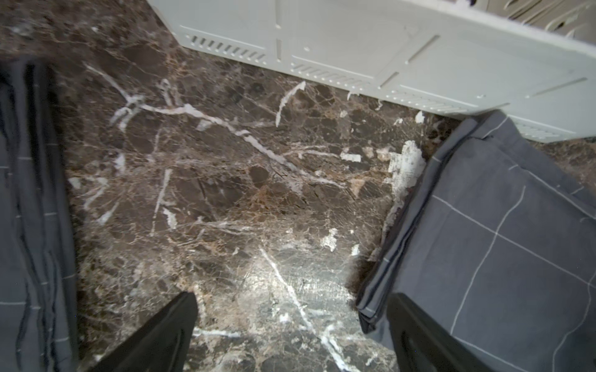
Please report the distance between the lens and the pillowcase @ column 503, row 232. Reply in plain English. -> Estimated at 190 mm.
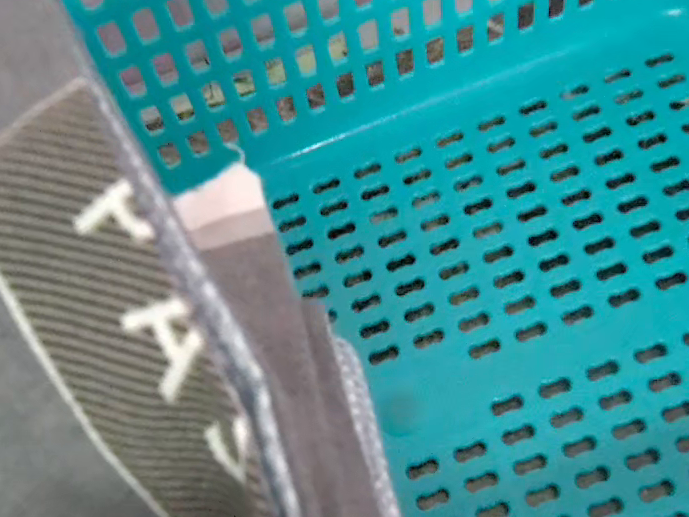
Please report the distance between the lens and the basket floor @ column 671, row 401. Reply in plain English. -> Estimated at 204 mm.
